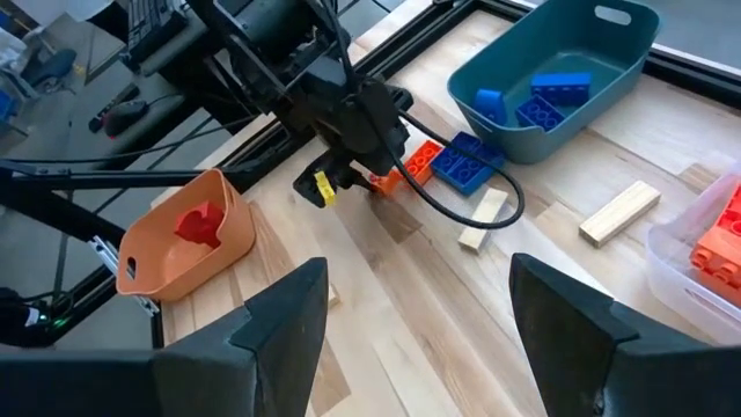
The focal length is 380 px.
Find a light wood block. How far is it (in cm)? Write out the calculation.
Pixel: (639, 197)
Opposite edges: (585, 239), (652, 188)
Apparent span = √((652 - 585)² + (239 - 188)²) = 84 px
True span ≈ 8.1 cm
Depth = focal length · true span / apparent span = 380 · 8.1 / 84 = 36.6 cm
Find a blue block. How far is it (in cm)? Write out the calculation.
Pixel: (562, 87)
Opposite edges: (560, 73), (560, 104)
Apparent span = 104 - 73 = 31 px
True span ≈ 3.7 cm
Depth = focal length · true span / apparent span = 380 · 3.7 / 31 = 45.4 cm
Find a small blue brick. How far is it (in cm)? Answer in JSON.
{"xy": [490, 97], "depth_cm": 46.8}
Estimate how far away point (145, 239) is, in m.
0.63
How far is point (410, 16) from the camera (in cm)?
74.3
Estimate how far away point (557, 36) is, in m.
0.50
